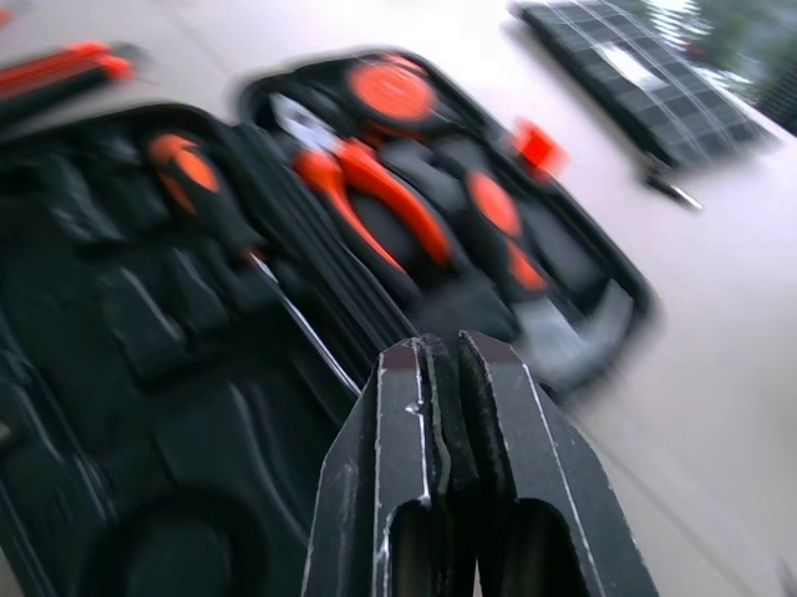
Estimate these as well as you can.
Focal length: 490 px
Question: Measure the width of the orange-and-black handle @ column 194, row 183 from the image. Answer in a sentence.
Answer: In reality, the orange-and-black handle @ column 194, row 183 is 25 mm wide.

